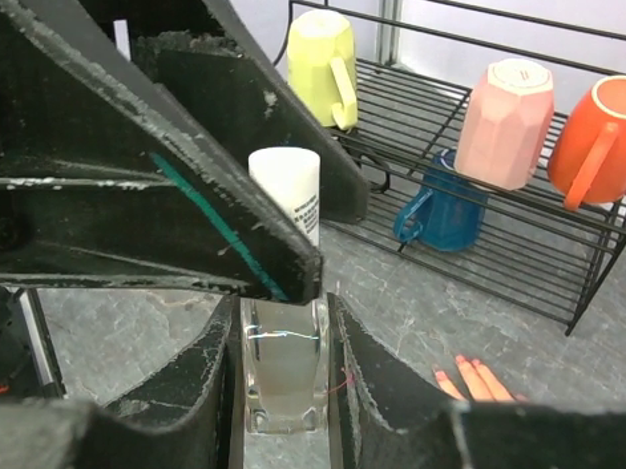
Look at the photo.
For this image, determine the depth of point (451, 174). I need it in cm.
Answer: Approximately 54.2 cm
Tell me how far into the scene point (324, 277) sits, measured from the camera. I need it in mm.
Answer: Approximately 648 mm
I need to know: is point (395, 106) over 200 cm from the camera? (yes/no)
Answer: No
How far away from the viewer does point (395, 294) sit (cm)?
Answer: Approximately 62.9 cm
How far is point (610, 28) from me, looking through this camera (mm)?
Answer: Approximately 633 mm
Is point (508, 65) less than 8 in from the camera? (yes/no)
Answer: No
